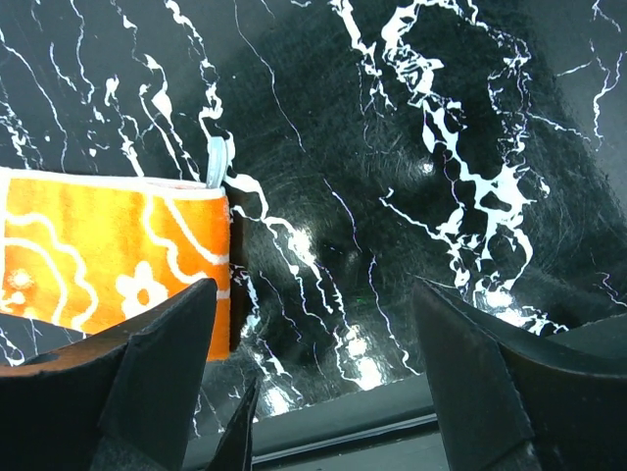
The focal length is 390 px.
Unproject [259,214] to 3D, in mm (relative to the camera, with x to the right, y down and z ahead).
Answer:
(-42, -18, 276)

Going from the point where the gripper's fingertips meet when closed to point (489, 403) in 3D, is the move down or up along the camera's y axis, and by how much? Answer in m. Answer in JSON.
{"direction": "down", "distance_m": 0.017}

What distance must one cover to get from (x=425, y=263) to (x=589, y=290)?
0.09 m

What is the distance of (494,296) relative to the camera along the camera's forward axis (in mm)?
238

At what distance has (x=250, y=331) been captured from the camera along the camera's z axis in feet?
0.98

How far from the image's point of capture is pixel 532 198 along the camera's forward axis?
221 mm

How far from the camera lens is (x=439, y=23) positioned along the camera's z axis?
0.713 ft

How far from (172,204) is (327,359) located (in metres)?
0.16

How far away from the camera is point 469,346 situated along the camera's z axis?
9.4 centimetres

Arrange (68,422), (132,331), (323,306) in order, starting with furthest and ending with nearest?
(323,306) > (132,331) > (68,422)

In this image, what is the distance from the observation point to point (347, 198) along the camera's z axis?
0.834 ft

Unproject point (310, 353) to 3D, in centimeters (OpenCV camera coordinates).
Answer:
(-0.5, 8.5, 28.6)

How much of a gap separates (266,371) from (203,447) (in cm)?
11.2

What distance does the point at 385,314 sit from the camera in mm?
262

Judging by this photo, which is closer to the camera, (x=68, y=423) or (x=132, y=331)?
(x=68, y=423)

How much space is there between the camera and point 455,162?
0.754 feet

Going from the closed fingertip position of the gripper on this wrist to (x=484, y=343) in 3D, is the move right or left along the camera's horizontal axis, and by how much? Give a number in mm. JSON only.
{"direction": "right", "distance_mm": 40}

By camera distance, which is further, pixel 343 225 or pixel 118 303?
pixel 118 303

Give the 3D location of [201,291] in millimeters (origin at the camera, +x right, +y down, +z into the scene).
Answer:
(-40, 18, 131)

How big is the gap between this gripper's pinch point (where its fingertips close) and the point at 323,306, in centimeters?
12.9

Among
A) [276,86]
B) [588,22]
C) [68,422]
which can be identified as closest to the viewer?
[68,422]

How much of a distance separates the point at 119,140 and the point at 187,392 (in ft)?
0.82

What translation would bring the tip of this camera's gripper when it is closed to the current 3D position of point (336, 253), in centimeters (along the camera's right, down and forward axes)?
(1.5, -1.0, 11.5)

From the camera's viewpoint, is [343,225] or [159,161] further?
[159,161]

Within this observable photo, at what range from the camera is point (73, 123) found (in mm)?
310

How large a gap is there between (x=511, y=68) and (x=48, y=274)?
1.251ft

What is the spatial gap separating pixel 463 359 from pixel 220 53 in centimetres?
24.9
